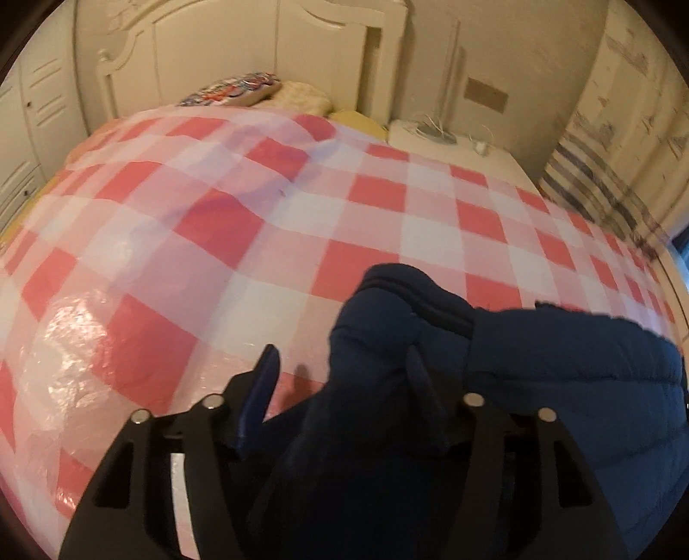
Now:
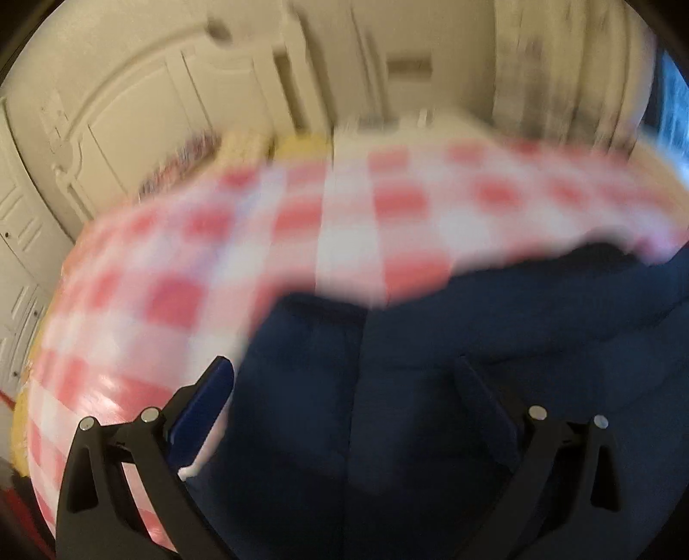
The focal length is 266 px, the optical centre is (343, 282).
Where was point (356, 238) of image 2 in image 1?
[441, 237]
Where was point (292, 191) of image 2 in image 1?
[372, 161]
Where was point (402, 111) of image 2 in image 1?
[461, 133]
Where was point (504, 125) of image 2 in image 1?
[548, 189]
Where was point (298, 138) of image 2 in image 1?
[355, 114]
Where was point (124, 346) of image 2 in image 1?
[135, 255]
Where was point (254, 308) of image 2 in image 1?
[323, 267]
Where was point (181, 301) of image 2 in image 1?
[229, 225]
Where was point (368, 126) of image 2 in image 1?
[428, 131]
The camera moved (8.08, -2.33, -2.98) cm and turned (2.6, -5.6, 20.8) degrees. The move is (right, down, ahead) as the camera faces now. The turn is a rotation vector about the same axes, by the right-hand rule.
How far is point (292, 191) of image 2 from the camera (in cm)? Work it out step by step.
Same point in image 1: (372, 161)
Lens distortion: too large to triangulate
Estimated depth ~ 33.7 cm
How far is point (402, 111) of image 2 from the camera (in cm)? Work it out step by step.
Same point in image 1: (461, 133)
Lens distortion: too large to triangulate
Estimated depth ~ 88.7 cm
